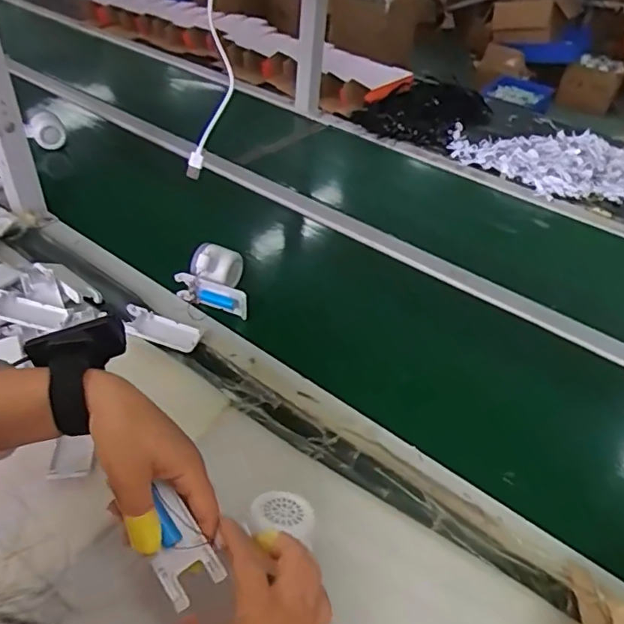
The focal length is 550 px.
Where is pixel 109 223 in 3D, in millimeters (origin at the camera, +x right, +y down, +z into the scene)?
(-468, -205, 1256)

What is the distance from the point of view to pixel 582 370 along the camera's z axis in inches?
28.83

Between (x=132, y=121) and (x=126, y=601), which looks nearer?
(x=126, y=601)

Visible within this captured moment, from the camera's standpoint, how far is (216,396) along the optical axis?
23.67 inches

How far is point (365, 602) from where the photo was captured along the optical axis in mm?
450

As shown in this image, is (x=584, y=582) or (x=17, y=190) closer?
(x=584, y=582)

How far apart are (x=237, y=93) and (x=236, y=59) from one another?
164mm

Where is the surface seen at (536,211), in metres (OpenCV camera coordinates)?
(0.419, -0.186, 1.030)

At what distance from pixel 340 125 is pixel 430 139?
19.7cm

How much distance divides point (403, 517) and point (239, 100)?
3.449ft

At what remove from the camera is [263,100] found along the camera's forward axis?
4.280 ft

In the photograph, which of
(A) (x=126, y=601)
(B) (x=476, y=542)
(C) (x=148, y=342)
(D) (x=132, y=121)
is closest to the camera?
(A) (x=126, y=601)

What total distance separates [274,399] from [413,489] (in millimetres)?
180

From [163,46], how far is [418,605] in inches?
59.87

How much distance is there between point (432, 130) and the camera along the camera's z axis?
4.001 feet

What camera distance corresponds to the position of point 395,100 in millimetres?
1291

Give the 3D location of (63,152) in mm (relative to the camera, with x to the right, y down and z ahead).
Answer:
(-472, -302, 1034)

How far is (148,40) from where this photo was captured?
153.5 cm

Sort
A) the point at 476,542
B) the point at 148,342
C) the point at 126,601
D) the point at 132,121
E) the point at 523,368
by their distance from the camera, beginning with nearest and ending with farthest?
the point at 126,601, the point at 476,542, the point at 148,342, the point at 523,368, the point at 132,121

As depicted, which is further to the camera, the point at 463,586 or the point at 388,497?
the point at 388,497

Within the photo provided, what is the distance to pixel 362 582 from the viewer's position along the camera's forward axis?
1.511ft

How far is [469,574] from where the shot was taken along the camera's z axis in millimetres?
475

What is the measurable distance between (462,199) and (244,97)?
0.583 meters
